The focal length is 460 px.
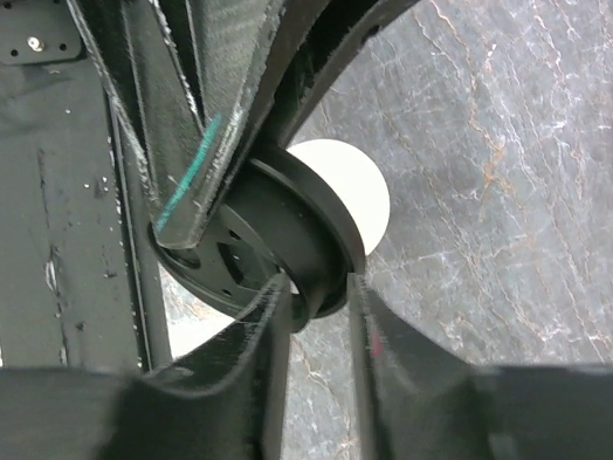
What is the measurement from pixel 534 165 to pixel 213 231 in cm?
35.7

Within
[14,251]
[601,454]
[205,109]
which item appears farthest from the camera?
[14,251]

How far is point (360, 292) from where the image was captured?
12.6cm

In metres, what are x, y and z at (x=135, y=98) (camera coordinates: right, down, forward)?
(-0.047, -0.036, 0.127)

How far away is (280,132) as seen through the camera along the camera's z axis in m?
0.14

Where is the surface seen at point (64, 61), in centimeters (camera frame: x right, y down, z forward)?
(-20.6, -14.4, 39.4)

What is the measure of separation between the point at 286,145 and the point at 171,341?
0.994ft

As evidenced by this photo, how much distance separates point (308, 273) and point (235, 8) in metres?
0.07

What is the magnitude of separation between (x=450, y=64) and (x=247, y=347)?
380 millimetres

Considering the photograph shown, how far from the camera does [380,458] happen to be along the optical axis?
0.07m

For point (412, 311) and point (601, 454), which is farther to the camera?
point (412, 311)

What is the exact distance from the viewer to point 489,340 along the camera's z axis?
0.40 metres

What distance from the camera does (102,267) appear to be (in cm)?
39.8

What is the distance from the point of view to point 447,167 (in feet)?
1.31

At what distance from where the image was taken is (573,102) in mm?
400

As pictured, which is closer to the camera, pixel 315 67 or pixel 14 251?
pixel 315 67

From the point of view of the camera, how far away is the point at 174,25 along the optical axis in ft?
0.37

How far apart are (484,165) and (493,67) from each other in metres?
0.09

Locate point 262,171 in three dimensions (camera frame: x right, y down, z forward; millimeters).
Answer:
(-13, -17, 134)

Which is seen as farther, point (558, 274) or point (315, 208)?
point (558, 274)

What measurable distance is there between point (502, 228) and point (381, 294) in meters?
0.12

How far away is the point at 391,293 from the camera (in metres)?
0.40

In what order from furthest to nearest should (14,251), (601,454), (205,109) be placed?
(14,251)
(205,109)
(601,454)
